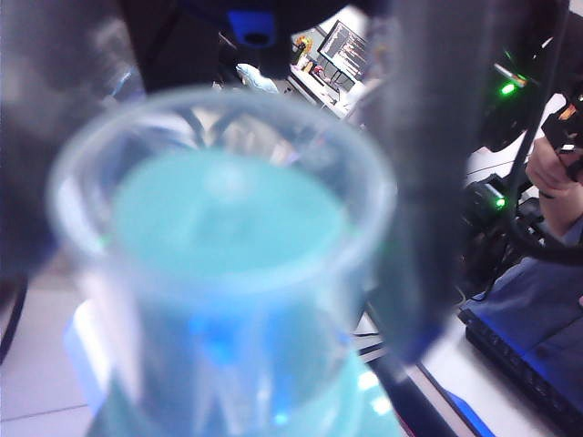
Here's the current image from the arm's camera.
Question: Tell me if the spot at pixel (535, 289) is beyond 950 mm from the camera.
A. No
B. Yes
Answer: A

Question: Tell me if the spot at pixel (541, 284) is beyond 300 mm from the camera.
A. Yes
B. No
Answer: A

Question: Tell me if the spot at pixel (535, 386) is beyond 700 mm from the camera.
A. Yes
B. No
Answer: B

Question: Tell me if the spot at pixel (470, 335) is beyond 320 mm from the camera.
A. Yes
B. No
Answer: A

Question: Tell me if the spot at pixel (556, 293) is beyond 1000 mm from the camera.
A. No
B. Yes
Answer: A

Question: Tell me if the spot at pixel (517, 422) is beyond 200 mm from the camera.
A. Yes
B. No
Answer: A

